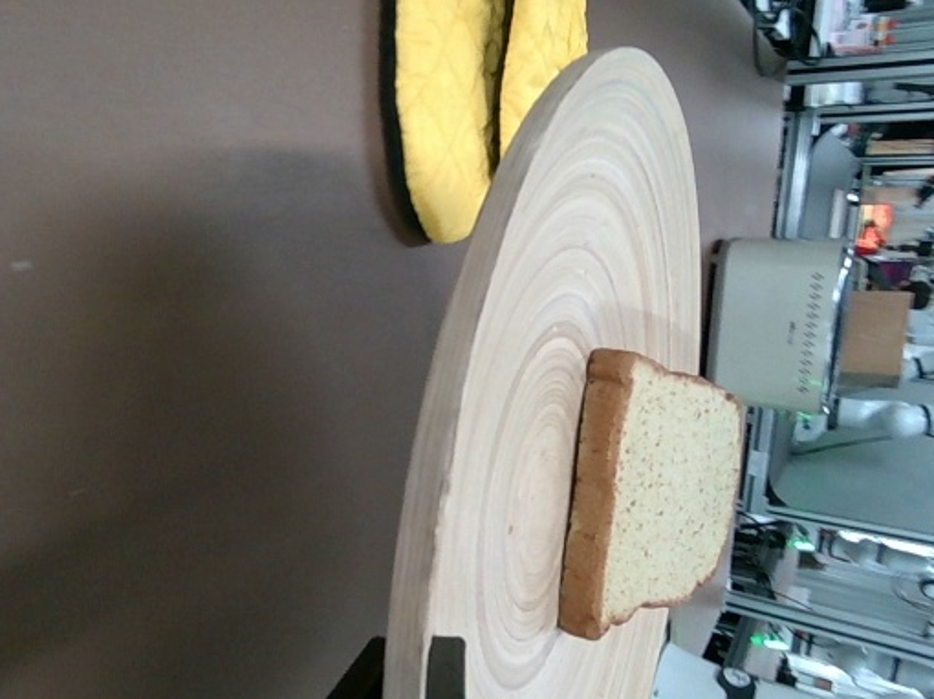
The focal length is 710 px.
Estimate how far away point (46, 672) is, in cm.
23.4
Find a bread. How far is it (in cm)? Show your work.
Location: (660, 440)
Edges: (640, 605), (670, 371)
Span in pixels = √((670 − 640)² + (605 − 371)²) = 236 px
True span ≈ 9.3 cm
Distance from the camera = focal length × true span ÷ span in pixels = 710 × 9.3 ÷ 236 = 28.0 cm
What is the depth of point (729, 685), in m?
1.03
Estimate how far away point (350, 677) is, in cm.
14.0
